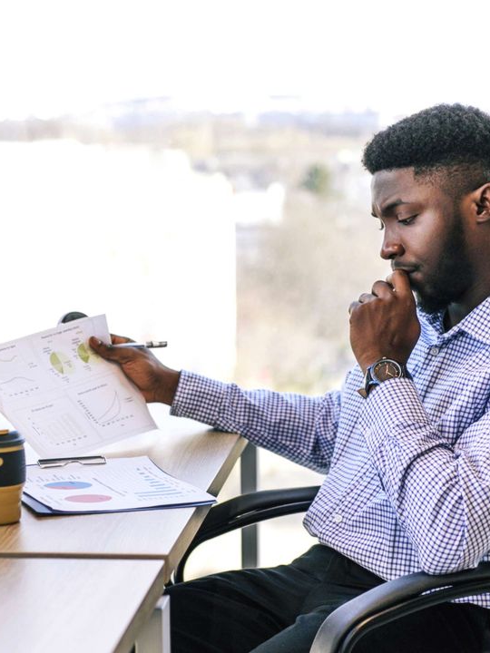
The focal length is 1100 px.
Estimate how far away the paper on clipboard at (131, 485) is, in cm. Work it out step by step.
Edges: (22, 502), (204, 490)
Physical size ~ 24.6 cm
Apparent size = sqrt((204 - 22)**2 + (502 - 490)**2) = 182 px
Distance = focal length * physical size / apparent size = 1100 * 24.6 / 182 = 148.7 cm
